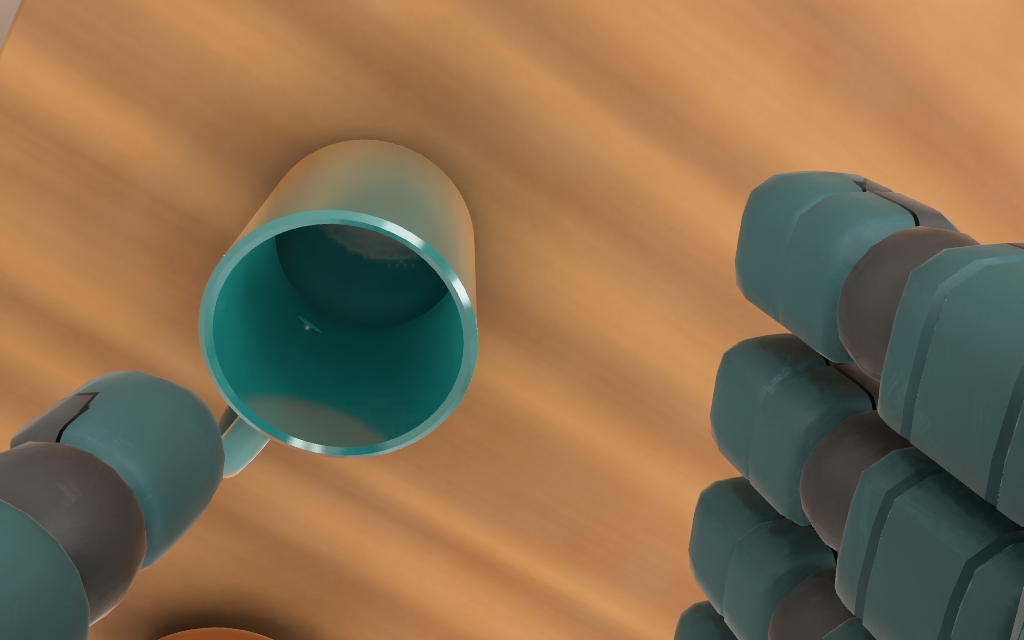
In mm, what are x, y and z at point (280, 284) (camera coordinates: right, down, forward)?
(-73, -11, 307)

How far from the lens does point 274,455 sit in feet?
1.148

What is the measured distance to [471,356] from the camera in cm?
24.9

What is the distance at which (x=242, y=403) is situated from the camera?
0.254m

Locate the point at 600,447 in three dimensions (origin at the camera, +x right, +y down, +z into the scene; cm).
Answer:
(3.2, 4.6, 35.1)

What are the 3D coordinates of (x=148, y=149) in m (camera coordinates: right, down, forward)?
(-0.112, -0.052, 0.302)

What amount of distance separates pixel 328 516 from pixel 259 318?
107mm

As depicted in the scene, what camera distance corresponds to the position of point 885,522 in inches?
4.97

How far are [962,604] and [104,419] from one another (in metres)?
0.121

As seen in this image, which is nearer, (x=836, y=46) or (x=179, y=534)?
(x=179, y=534)

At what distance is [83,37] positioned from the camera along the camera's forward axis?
287mm

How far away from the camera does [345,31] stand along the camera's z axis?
288 millimetres

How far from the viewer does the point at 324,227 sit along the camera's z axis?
307 mm

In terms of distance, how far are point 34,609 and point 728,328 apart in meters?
0.250

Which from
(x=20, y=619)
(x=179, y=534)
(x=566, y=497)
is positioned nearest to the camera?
(x=20, y=619)

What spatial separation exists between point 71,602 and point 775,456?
101mm

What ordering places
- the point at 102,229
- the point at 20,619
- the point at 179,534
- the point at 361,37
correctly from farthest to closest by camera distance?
the point at 102,229 > the point at 361,37 > the point at 179,534 > the point at 20,619

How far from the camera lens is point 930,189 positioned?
12.28 inches

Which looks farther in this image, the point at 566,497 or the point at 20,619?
the point at 566,497

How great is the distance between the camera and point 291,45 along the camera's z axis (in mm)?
289

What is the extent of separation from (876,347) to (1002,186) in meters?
0.220

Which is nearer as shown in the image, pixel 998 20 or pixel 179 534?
pixel 179 534

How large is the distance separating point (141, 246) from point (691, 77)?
18.1cm
